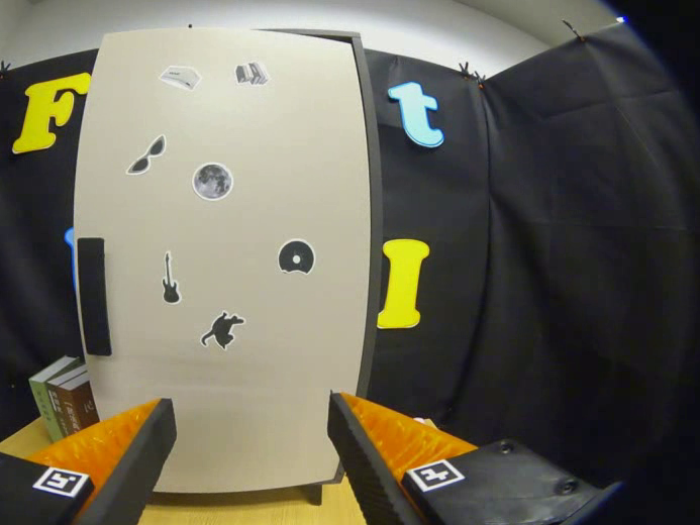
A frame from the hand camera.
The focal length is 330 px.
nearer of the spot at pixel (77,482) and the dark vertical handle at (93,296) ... The spot at pixel (77,482)
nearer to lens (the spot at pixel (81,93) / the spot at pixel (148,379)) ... The spot at pixel (148,379)
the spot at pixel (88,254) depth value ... 23.4 centimetres
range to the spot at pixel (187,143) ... 27.2 centimetres
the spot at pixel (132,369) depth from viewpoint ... 26.3 centimetres
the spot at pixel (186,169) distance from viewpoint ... 27.4 centimetres
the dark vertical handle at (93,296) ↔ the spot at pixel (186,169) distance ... 16.9 centimetres
